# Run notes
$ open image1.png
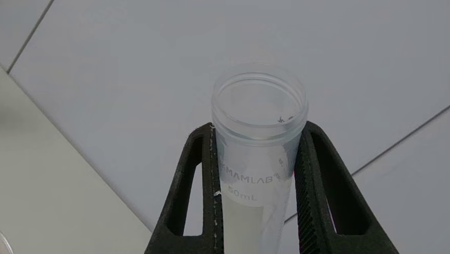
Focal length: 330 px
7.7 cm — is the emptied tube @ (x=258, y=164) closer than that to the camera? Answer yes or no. No.
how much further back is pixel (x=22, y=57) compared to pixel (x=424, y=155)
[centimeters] Something like 11 cm.
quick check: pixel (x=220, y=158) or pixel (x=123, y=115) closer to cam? Pretty sure it's pixel (x=220, y=158).
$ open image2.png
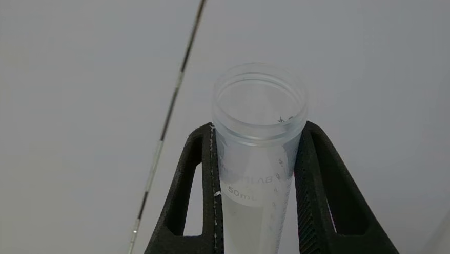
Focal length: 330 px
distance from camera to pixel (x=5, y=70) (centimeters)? 33 cm, roughly.
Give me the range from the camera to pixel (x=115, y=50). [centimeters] It's 33 cm away.
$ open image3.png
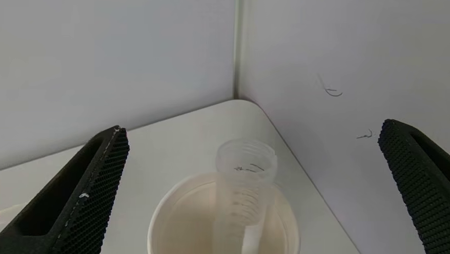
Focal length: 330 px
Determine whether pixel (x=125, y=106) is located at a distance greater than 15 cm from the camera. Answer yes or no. Yes.
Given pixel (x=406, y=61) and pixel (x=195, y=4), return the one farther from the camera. Pixel (x=195, y=4) is further away.
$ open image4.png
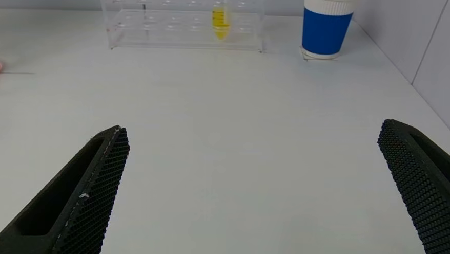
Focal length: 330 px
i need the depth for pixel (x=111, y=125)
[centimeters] I'd estimate 36 cm.
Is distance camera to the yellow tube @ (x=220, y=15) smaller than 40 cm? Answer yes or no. No.
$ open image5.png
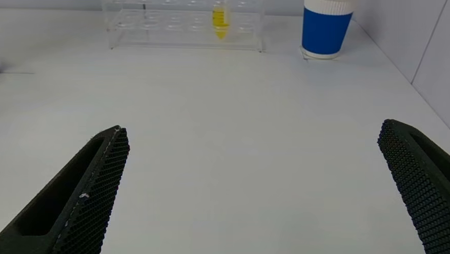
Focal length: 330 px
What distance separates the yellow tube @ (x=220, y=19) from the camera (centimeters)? It's roughly 50 cm from the lens.
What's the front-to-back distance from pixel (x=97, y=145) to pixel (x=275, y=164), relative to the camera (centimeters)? 20 cm behind.
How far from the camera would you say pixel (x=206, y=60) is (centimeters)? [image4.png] 49 cm or so.
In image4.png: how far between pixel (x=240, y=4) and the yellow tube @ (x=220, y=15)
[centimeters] Around 18 cm, point to point.
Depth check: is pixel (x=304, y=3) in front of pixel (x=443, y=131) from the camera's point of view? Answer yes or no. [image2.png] Yes.
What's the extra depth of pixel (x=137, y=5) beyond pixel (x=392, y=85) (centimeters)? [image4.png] Roughly 22 cm.
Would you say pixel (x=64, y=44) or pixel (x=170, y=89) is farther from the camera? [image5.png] That's pixel (x=64, y=44).
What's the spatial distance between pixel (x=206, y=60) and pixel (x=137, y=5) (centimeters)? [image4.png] Close to 27 cm.
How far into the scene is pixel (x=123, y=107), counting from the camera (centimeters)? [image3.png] Roughly 33 cm.
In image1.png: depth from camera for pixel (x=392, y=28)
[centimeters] Depth: 33 cm.
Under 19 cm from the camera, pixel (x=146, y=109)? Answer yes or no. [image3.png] No.
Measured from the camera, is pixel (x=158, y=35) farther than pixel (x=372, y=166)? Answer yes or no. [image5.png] Yes.
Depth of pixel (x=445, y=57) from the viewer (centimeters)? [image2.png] 36 cm or so.
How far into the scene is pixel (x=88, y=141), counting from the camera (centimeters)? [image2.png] Roughly 36 cm.
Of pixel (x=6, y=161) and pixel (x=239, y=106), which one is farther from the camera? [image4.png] That's pixel (x=239, y=106).
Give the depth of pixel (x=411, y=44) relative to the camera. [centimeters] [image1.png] Estimated at 33 cm.
